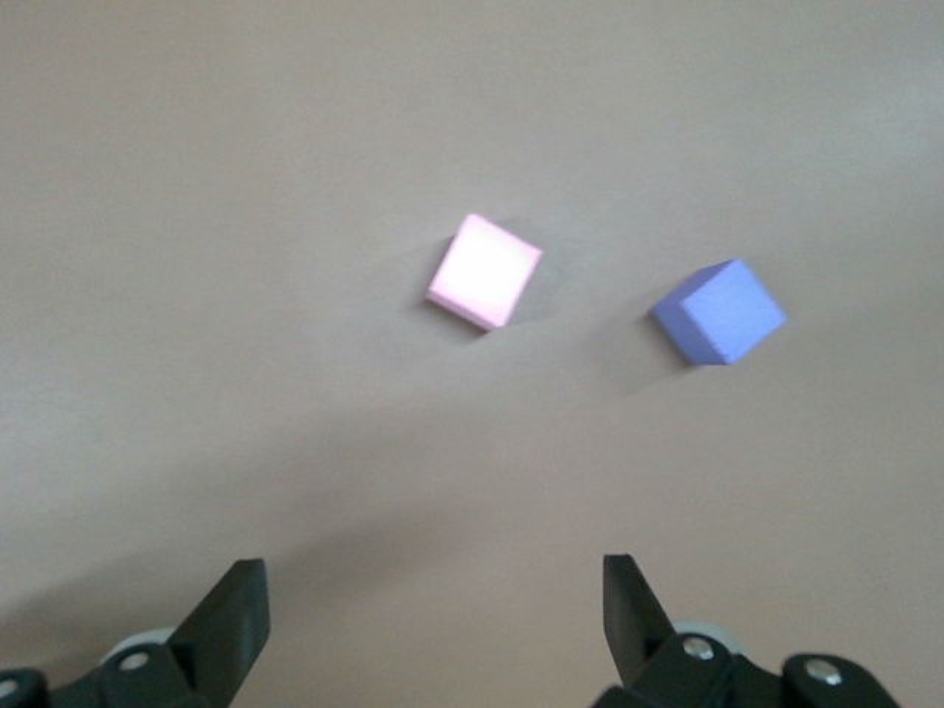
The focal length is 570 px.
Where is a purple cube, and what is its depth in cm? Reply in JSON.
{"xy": [717, 311], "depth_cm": 42.9}
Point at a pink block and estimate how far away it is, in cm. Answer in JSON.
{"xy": [484, 272], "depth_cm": 41.0}
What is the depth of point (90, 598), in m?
0.44
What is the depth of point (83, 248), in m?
0.43
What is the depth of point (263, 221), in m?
0.45
